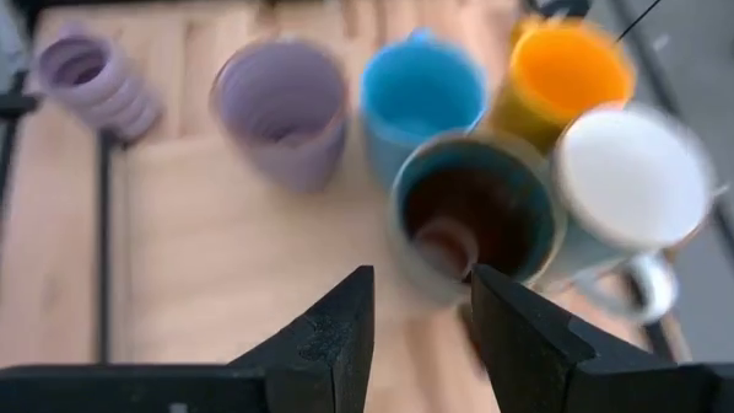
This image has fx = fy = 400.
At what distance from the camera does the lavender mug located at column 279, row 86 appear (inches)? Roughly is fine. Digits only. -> 12
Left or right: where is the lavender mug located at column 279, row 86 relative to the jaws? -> left
